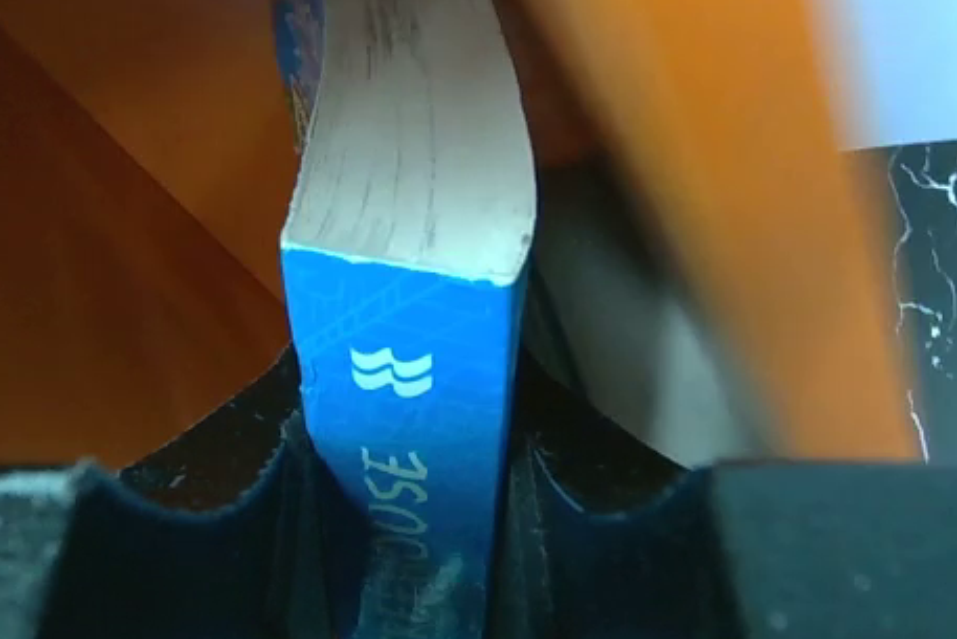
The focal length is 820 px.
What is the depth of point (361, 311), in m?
0.079
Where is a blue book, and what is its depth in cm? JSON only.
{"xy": [413, 212], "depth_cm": 7.9}
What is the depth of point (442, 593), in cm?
10.3
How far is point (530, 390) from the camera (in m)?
0.111
